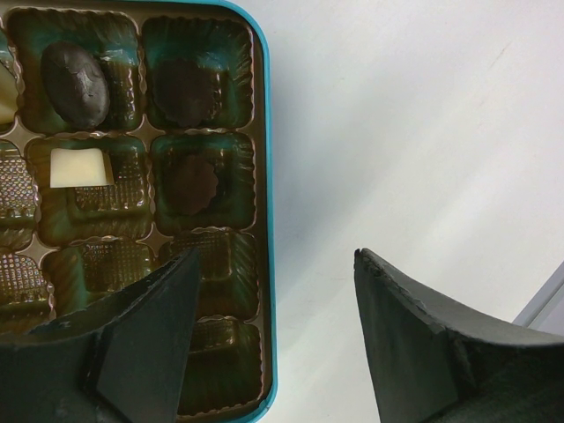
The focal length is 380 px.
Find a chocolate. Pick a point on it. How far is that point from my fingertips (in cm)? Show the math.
Where the fingertips would meet: at (276, 255), depth ~ 15.0 cm
Chocolate: at (75, 85), depth ~ 15.3 cm
Forward = object depth - fingertip depth = 15.3 - 15.0 = 0.3 cm
Right of the fingertips ~ -8.1 cm
Down from the fingertips ~ -6.8 cm
Total distance = sqrt(forward**2 + right**2 + down**2) = sqrt(0.3**2 + (-8.1)**2 + (-6.8)**2) = 10.6 cm
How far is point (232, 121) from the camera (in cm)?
17.0
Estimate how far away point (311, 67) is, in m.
0.211
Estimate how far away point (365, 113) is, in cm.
22.6
